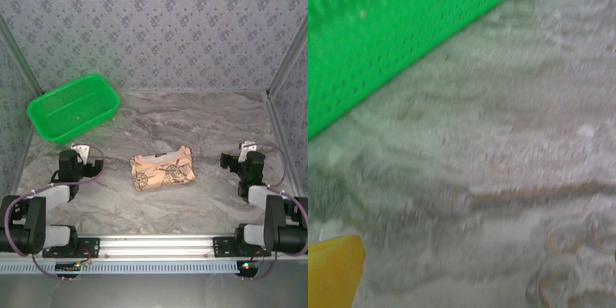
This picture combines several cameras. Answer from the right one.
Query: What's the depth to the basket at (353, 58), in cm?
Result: About 16.1 centimeters.
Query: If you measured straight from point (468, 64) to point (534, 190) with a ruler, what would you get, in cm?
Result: 11.9 centimeters
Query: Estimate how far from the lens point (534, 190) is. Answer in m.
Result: 0.149 meters or so.
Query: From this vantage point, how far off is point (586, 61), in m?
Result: It's about 0.188 meters away.
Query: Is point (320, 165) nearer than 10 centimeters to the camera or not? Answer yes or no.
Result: no
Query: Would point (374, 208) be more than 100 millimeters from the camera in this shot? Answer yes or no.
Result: yes
